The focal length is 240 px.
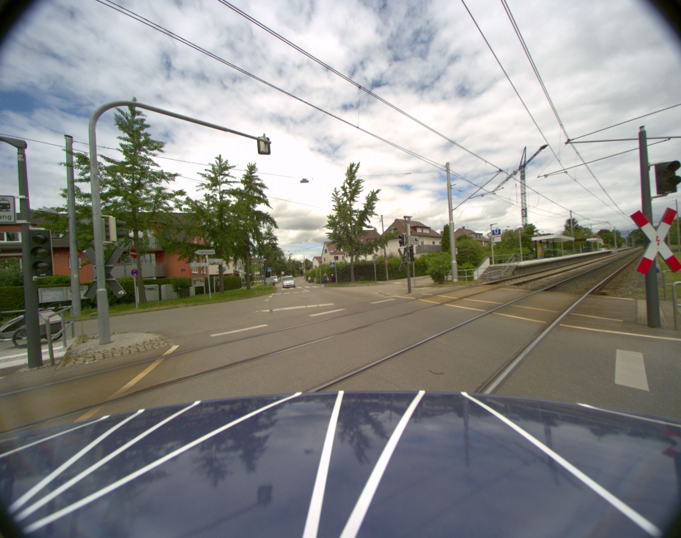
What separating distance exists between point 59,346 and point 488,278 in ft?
82.6

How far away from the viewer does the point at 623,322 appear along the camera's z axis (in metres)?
5.71

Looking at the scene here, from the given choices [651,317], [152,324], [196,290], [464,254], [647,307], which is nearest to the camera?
[651,317]

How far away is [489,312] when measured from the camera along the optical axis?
757cm

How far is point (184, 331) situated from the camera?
24.9 feet

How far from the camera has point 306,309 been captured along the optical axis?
10.2 meters

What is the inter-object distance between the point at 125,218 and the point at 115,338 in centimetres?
1072

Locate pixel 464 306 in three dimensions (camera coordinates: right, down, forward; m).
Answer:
(4.50, 1.29, 8.78)

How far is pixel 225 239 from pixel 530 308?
19.5 metres

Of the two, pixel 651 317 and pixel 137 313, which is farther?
pixel 137 313

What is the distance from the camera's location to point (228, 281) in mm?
28863

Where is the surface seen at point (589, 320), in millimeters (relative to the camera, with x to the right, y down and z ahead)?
(6302, 1236, 6079)

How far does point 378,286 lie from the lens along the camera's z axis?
82.6 ft

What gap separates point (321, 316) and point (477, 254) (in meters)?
18.5

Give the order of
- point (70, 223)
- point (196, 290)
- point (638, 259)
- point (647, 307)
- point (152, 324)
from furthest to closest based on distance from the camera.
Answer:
point (638, 259)
point (196, 290)
point (70, 223)
point (152, 324)
point (647, 307)

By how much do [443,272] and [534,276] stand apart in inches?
439

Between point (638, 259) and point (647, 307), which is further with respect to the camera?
point (638, 259)

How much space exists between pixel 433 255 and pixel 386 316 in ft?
104

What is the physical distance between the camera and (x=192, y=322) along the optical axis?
920 centimetres

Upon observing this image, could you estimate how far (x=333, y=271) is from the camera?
112 ft

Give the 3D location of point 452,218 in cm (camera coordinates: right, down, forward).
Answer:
(804, -386, 1737)

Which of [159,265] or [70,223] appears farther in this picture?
[159,265]

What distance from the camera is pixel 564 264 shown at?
110 feet
